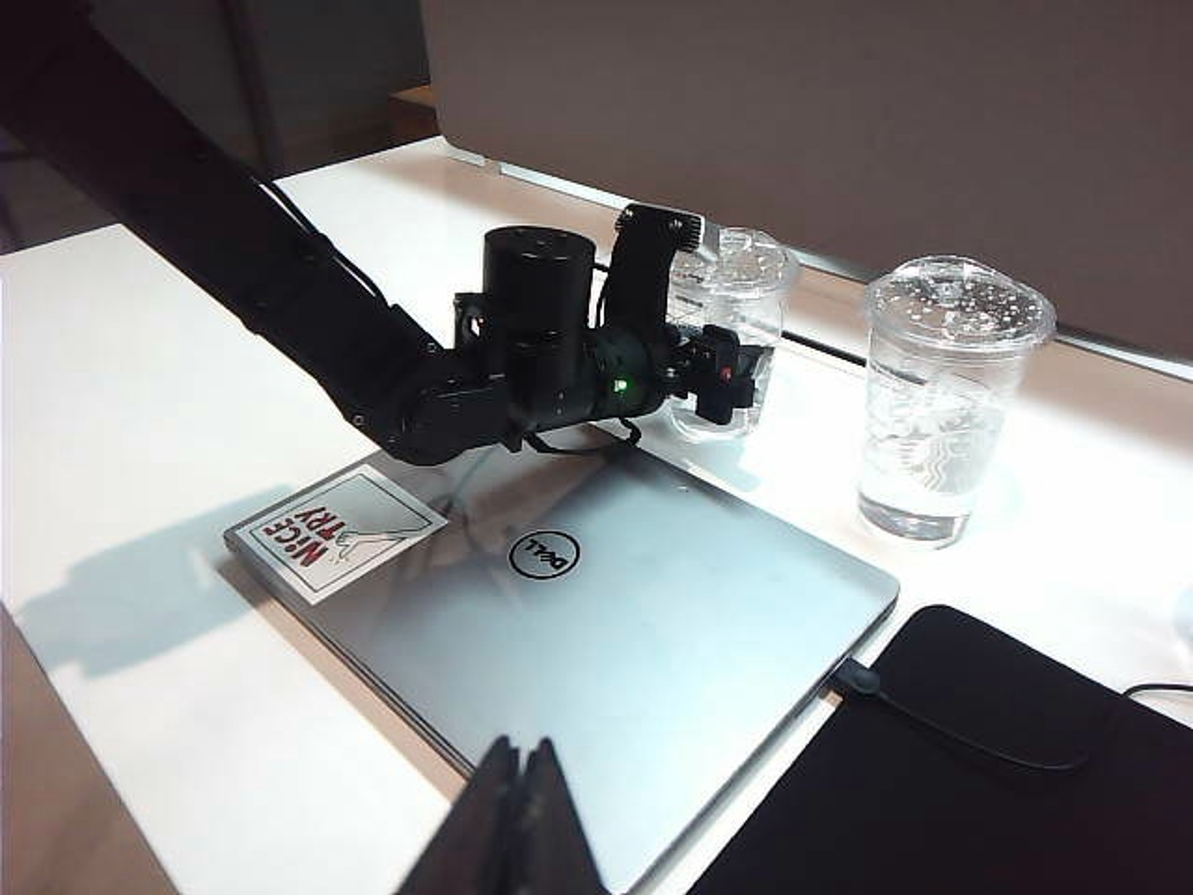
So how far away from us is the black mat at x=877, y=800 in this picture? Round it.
Its depth is about 37cm.
